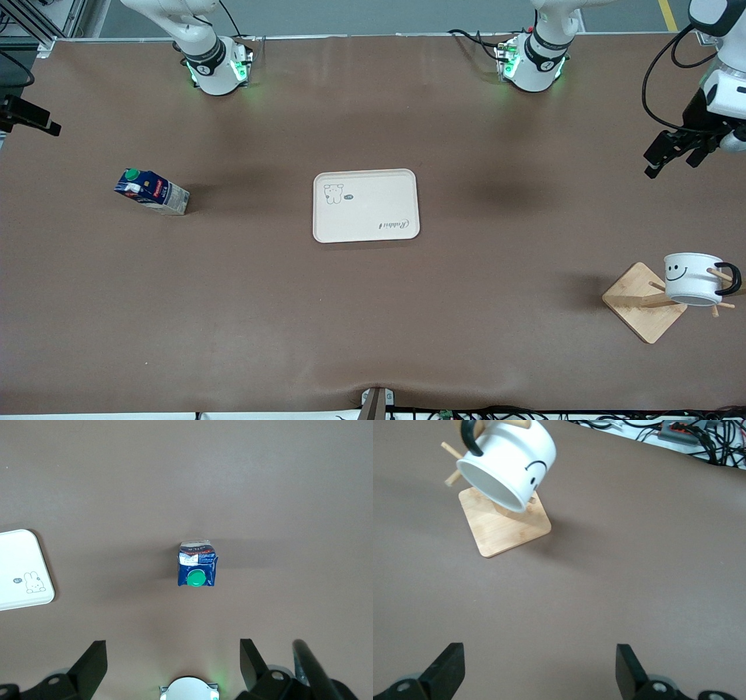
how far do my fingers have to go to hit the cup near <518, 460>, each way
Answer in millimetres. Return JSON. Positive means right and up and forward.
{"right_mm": -32, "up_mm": 159, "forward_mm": 129}
